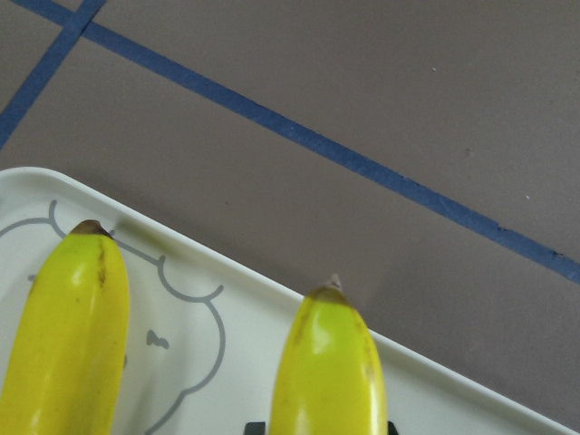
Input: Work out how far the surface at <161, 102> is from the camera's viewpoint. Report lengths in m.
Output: 0.207
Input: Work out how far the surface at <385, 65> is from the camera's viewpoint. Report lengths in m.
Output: 0.222
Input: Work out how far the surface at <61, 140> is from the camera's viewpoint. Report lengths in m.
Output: 0.199
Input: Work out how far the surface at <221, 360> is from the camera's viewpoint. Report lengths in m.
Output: 0.182
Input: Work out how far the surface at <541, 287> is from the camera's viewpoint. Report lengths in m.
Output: 0.205
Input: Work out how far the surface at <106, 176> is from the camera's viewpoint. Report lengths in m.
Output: 0.197
